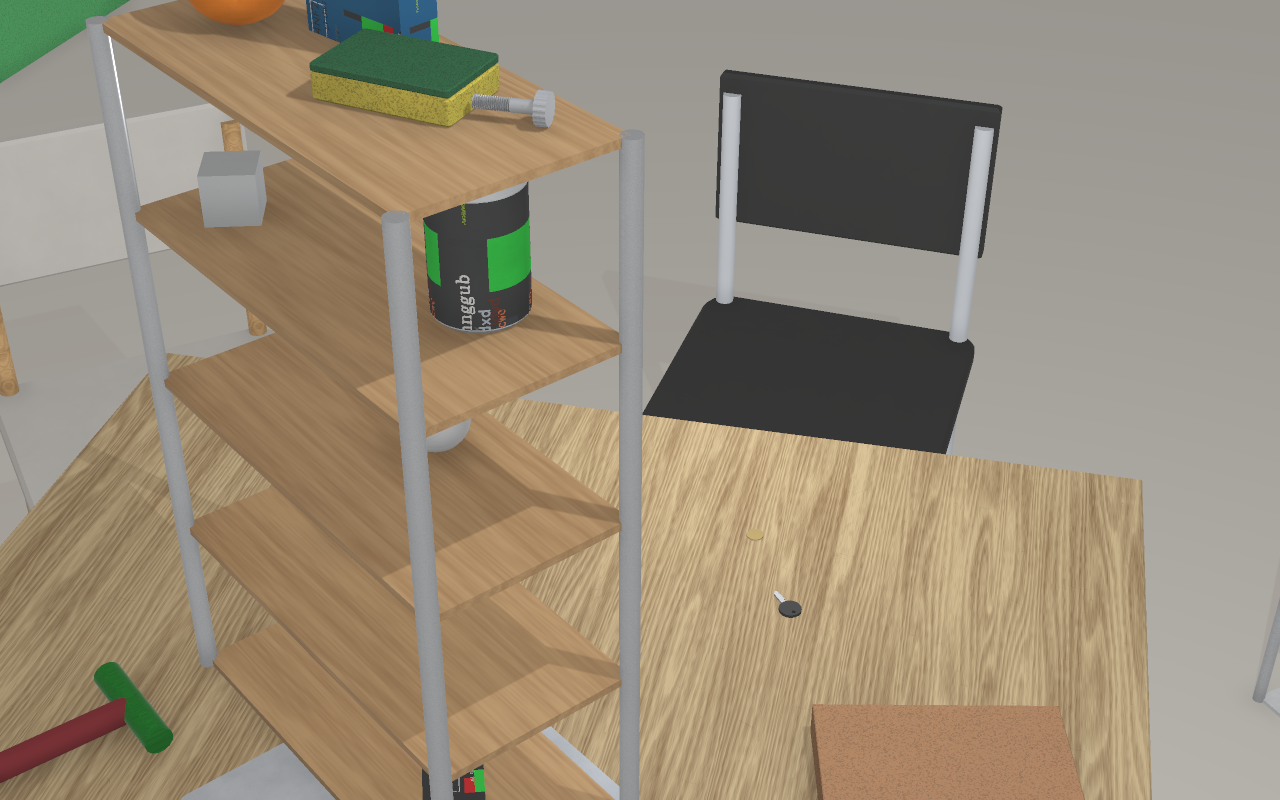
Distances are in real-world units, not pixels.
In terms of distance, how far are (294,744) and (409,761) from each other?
10.7cm

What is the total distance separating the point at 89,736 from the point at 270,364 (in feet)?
1.24

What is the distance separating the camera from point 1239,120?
451.5 centimetres

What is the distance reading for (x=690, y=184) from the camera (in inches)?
164.83

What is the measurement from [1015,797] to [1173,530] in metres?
1.72

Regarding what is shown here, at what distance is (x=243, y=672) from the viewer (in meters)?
1.63

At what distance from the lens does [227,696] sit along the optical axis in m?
1.61

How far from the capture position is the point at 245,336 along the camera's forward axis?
2714 mm

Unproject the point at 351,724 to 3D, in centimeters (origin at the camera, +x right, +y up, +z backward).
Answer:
(-26.1, -29.4, -157.1)

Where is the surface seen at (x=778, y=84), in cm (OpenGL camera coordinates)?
(20.7, 47.1, -258.8)

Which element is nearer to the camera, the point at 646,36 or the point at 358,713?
the point at 358,713

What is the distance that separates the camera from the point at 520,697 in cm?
137.5

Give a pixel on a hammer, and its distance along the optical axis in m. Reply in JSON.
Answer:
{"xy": [93, 725], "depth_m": 1.548}

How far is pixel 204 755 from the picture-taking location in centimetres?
154.8

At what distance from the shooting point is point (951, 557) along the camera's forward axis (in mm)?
1789

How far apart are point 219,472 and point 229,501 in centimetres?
5.7

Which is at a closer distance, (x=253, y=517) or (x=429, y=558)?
(x=429, y=558)

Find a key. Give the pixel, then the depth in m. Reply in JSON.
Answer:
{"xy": [788, 607], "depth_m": 1.716}

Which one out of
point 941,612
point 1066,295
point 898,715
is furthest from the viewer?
point 1066,295
